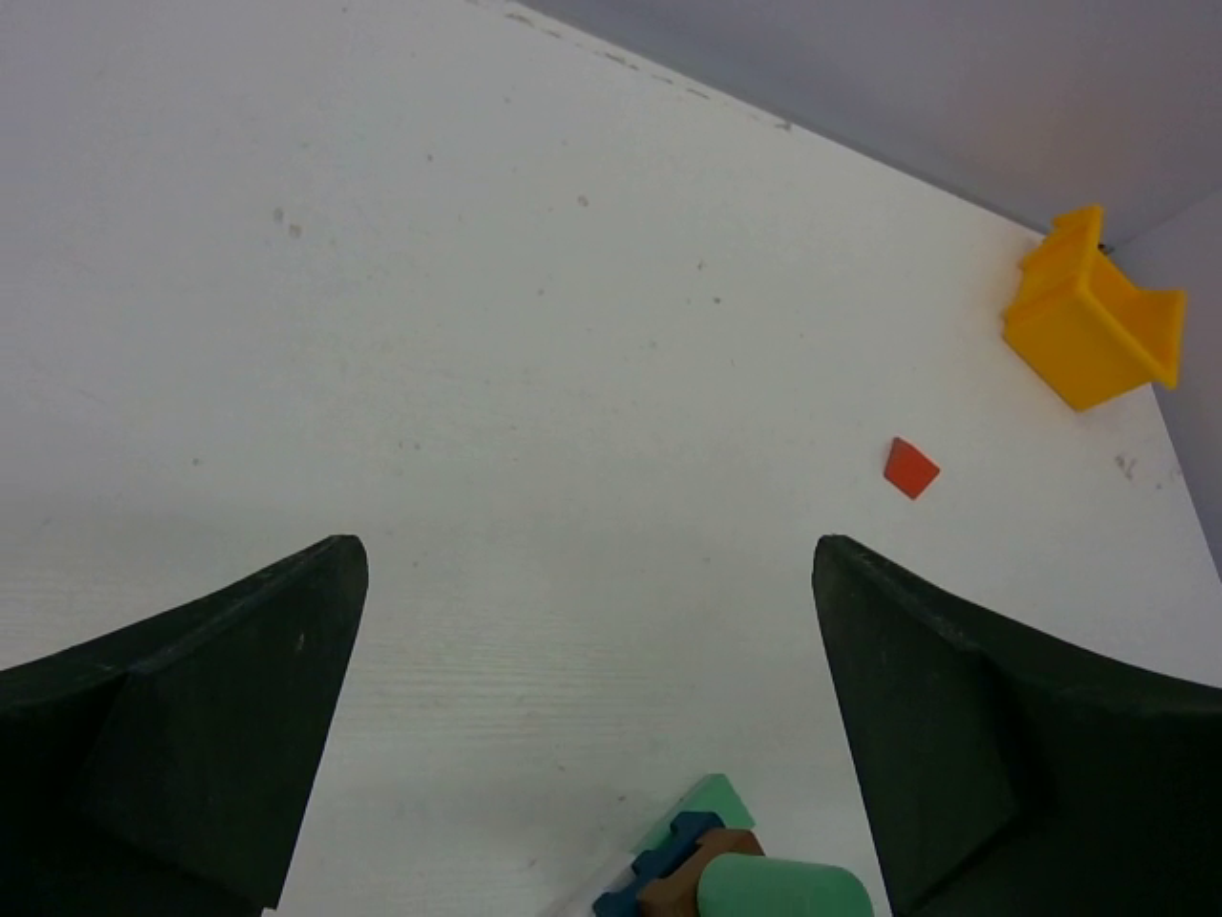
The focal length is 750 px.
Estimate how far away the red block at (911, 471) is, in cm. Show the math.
Real size ≈ 3.4 cm
Edge pixels: (891, 454), (927, 485)
Size in pixels = √((927 - 891)² + (485 - 454)²) = 48 px
Depth = focal length · real size / size in pixels = 750 · 3.4 / 48 = 53.1 cm
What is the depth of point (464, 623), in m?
0.34
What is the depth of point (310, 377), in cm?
35.2
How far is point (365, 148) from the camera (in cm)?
41.4
